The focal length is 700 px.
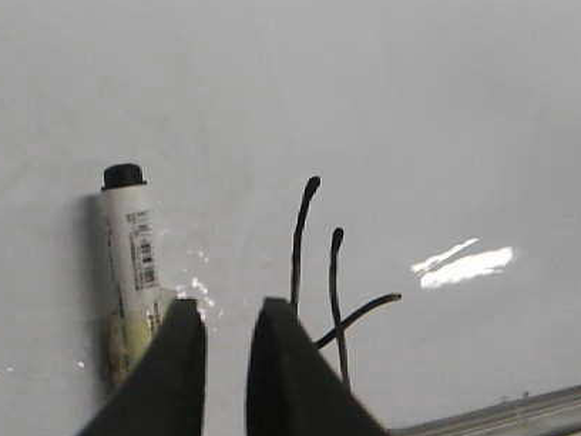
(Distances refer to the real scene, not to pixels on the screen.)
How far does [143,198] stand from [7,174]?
0.155ft

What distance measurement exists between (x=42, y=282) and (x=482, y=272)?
20.0cm

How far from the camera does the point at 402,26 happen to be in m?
0.314

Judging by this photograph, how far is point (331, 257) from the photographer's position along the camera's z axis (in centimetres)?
29.9

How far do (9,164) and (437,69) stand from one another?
0.637 feet

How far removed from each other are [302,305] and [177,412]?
0.214 m

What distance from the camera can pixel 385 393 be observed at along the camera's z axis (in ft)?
1.027

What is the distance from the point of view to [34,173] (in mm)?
238

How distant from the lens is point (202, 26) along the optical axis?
0.876 ft

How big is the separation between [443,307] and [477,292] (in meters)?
0.021

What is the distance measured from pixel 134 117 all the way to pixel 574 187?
23.3 centimetres

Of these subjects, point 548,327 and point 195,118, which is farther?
point 548,327

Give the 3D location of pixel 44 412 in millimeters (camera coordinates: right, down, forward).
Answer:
(-85, 66, 244)

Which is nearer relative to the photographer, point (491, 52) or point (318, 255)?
point (318, 255)

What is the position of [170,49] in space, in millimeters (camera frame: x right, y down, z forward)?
(-46, -64, 261)

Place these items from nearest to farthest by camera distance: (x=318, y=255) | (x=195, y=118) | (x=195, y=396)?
(x=195, y=396) < (x=195, y=118) < (x=318, y=255)

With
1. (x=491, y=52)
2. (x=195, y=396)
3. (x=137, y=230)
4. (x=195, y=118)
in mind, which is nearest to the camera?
(x=195, y=396)

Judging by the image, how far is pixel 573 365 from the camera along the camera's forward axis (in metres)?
0.368

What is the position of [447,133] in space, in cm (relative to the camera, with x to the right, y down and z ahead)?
(7.2, -3.9, 32.9)

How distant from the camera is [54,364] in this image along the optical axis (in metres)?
0.245

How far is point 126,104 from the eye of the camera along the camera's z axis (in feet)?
0.831

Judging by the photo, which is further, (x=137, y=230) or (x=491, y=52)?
(x=491, y=52)

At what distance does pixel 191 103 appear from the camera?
26.6 centimetres
